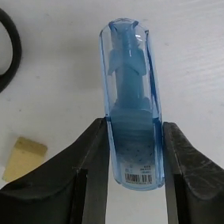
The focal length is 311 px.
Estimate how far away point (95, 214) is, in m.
0.095
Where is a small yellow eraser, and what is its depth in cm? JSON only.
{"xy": [24, 157], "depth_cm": 21.5}
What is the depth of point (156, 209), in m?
0.259
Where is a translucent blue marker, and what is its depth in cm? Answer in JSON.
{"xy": [130, 97], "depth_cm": 13.1}
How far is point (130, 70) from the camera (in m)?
0.125
